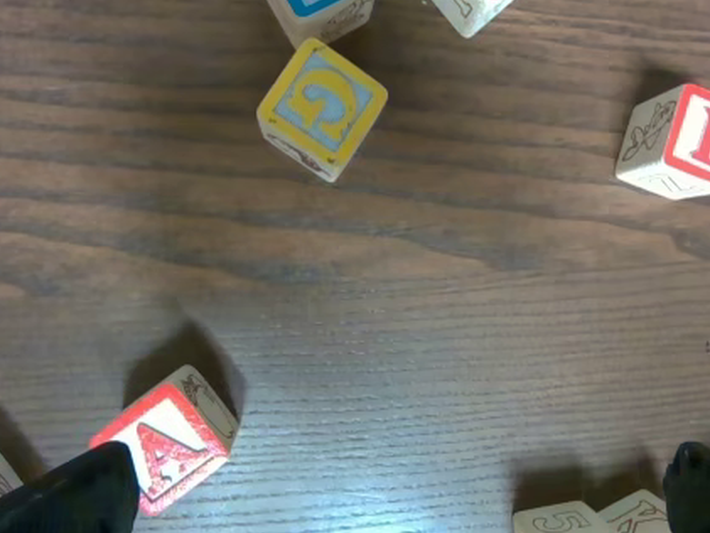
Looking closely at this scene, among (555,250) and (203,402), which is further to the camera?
(555,250)

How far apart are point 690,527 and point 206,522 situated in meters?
0.17

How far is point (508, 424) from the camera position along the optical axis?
206mm

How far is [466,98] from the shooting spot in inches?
8.03

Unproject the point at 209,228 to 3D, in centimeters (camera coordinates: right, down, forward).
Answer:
(-5.0, -1.3, 19.6)

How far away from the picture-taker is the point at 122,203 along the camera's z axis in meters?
0.19

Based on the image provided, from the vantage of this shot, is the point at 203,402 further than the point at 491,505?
No

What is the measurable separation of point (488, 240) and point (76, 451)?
0.16 m

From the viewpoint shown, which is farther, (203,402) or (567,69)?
(567,69)

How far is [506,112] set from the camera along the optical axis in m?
0.20

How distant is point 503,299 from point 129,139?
0.14 m

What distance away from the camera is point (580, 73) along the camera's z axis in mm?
208

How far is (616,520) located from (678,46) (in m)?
0.19

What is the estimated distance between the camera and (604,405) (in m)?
0.21

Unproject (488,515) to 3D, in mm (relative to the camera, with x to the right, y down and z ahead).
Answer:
(52, 96, 206)

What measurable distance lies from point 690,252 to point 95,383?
0.23 m

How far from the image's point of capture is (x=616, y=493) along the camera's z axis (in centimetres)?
21.1

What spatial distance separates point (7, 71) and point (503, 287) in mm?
186

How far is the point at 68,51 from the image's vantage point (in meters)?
0.19

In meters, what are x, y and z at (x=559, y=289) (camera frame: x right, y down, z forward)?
(0.080, 0.009, 0.208)

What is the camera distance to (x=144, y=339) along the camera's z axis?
0.19 m
